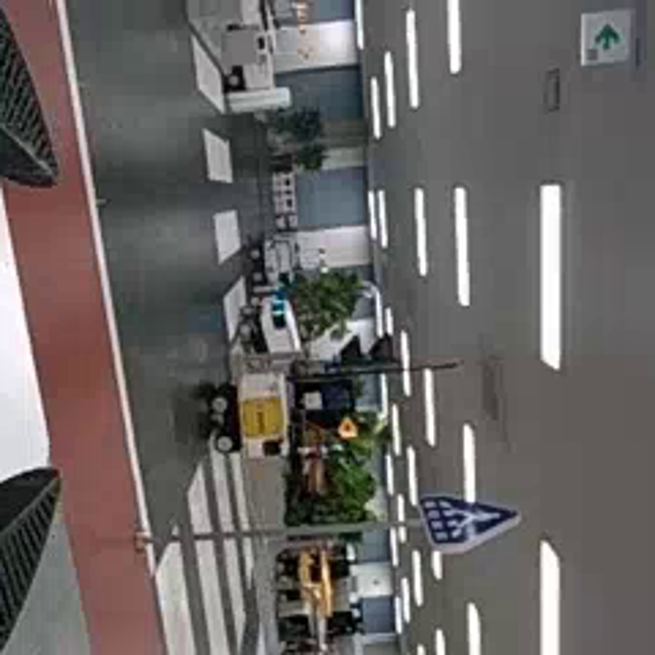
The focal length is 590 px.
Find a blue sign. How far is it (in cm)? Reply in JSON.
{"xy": [462, 525], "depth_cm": 294.3}
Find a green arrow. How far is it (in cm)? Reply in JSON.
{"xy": [607, 39], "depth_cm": 272.5}
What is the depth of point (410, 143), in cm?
880.8
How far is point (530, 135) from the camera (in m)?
4.24
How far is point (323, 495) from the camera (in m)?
10.57
